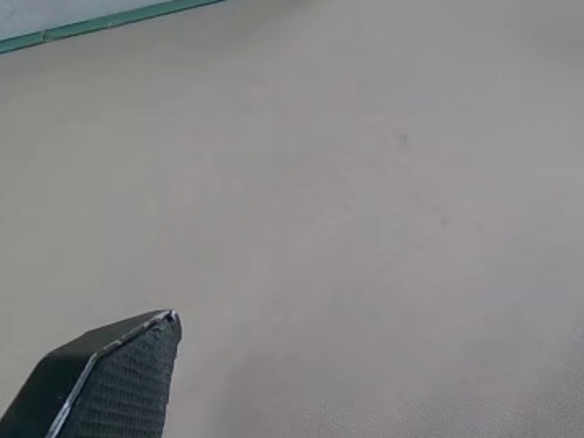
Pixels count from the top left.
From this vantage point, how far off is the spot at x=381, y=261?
About 16.1 cm
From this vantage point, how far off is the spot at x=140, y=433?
About 8.4 cm
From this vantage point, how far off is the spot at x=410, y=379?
About 13.4 cm
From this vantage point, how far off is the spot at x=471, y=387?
About 13.0 cm
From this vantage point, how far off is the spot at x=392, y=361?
About 13.8 cm
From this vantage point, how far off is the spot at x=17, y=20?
About 28.4 cm
